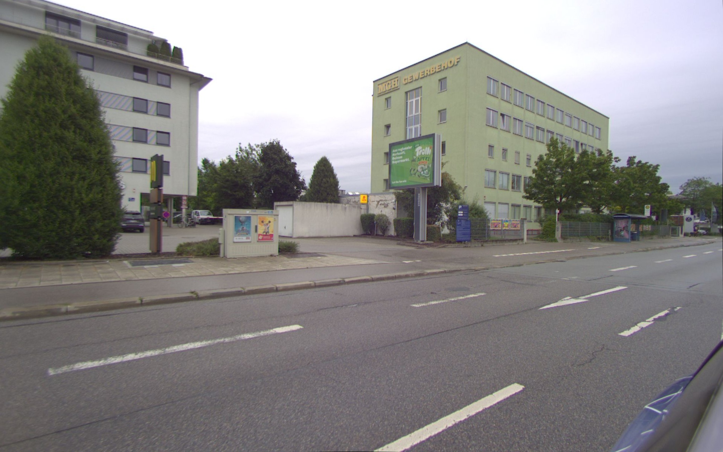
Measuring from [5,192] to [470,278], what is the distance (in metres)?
12.7

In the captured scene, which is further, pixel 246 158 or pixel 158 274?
pixel 246 158

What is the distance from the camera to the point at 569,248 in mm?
24097

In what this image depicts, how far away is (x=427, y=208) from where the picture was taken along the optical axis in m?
23.8

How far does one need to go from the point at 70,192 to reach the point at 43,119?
6.87 ft

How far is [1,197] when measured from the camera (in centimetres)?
960

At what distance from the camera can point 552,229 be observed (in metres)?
30.2

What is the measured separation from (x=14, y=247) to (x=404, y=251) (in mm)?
13716

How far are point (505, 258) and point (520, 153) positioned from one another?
104ft

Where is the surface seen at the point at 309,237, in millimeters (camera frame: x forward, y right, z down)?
(25493, -3231, 999)

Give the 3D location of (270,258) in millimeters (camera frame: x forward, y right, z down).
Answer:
(12800, -2944, 1215)

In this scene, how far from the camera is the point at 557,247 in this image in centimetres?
2410

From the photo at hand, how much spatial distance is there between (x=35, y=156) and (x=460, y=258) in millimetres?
14704

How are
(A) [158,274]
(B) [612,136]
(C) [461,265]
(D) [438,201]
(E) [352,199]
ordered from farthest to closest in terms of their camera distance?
(B) [612,136]
(E) [352,199]
(D) [438,201]
(C) [461,265]
(A) [158,274]

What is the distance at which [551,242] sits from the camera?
27213 millimetres

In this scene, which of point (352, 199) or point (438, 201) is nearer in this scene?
point (438, 201)

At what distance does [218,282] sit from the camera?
8.78 metres

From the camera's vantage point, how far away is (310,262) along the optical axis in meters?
12.4

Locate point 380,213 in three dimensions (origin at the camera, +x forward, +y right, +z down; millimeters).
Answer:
(26874, 1744, -577)

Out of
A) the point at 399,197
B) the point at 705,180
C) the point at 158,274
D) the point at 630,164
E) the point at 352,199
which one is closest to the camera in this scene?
the point at 158,274

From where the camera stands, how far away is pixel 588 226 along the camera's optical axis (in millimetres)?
33223

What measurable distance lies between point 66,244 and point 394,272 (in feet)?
30.3

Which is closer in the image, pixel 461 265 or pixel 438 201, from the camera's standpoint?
pixel 461 265
